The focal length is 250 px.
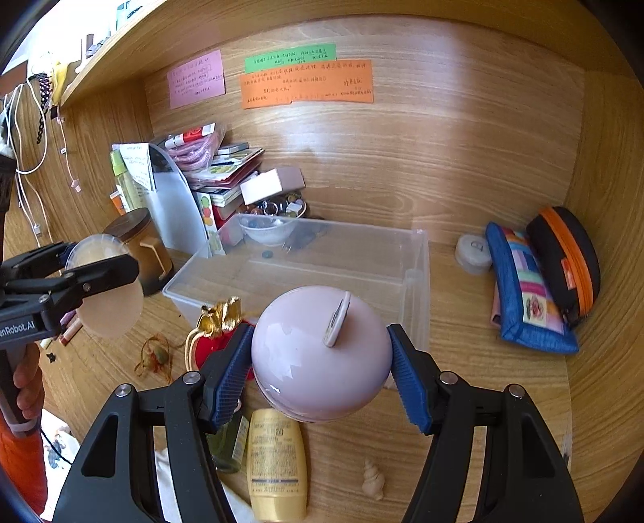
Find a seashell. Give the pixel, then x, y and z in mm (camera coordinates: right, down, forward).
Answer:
[372,478], at (45, 174, 147)

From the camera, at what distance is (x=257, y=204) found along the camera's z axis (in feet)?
1.23

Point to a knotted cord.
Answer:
[155,354]

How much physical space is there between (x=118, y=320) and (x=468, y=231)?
0.44 metres

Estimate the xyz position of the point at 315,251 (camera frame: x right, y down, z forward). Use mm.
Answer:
(-3, -22, 333)

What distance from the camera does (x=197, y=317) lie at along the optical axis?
23.7 cm

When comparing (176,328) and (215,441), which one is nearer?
(215,441)

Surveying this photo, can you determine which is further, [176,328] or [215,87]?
[215,87]

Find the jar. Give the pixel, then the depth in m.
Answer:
(108, 293), 0.114 m

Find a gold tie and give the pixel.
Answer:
(217,326)

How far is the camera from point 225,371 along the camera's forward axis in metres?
0.08

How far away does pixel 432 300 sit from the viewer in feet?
0.95

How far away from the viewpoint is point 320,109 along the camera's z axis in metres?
0.31

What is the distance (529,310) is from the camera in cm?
18.6

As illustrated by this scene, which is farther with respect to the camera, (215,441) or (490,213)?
(490,213)

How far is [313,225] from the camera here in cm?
30.6

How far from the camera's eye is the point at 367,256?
311 mm

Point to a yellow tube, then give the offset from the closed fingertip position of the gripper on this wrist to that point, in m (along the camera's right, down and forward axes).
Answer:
(276, 459), offset (-0.033, 0.110, 0.018)

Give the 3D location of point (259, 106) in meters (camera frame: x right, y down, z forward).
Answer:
(-0.093, -0.253, 0.324)

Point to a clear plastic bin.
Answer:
[414, 257]

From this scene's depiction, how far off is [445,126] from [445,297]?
228mm

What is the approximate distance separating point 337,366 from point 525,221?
0.39 m

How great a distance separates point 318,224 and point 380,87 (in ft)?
0.68
